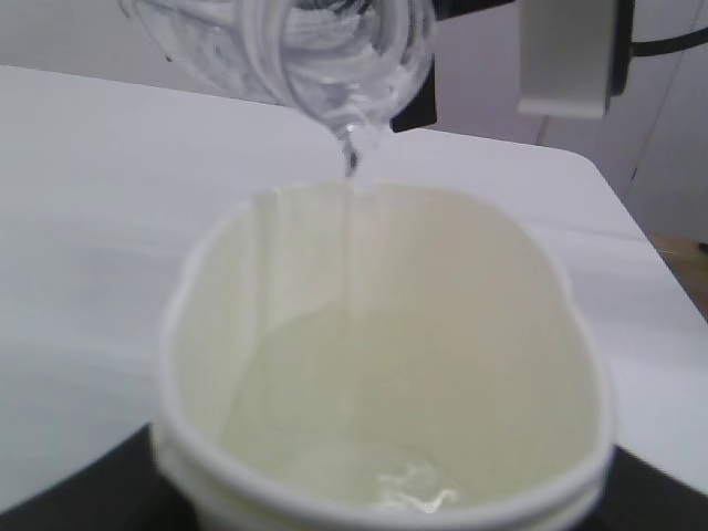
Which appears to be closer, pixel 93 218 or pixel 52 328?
pixel 52 328

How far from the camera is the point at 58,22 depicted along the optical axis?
57.8 cm

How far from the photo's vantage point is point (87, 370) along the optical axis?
214 millimetres

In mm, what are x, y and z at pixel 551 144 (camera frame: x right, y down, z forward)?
(480, -251, 1330)

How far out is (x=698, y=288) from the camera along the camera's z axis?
1349mm

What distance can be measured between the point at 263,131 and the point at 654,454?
1.197 feet

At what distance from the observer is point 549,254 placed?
318 mm

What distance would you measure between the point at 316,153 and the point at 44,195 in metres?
0.195

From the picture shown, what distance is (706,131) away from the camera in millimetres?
1333

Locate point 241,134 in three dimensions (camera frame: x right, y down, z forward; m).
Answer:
(-0.093, -0.094, 0.453)

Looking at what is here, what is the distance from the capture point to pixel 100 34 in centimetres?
62.1

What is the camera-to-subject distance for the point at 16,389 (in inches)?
7.94

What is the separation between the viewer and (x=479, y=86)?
4.070ft

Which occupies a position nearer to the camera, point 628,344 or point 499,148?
point 628,344

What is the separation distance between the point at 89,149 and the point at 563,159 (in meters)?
0.388

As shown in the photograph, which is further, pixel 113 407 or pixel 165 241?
pixel 165 241

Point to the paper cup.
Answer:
(387, 365)
